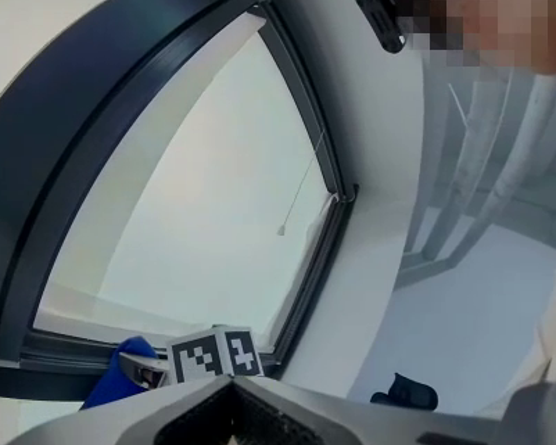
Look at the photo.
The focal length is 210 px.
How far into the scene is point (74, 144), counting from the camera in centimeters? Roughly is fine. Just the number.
14
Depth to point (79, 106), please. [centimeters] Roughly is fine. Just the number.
13
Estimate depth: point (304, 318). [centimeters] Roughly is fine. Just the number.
79
